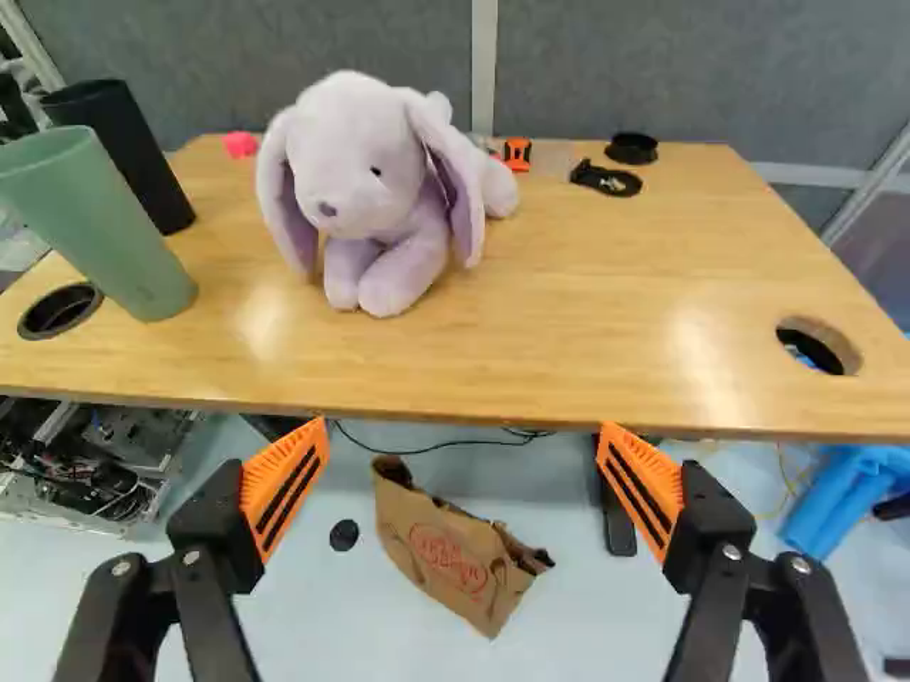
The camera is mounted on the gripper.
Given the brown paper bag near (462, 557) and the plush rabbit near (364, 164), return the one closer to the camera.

the plush rabbit

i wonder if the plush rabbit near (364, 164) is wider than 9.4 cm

yes

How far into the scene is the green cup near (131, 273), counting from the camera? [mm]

312 mm

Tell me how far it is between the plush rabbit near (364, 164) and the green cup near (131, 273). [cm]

25.3 cm

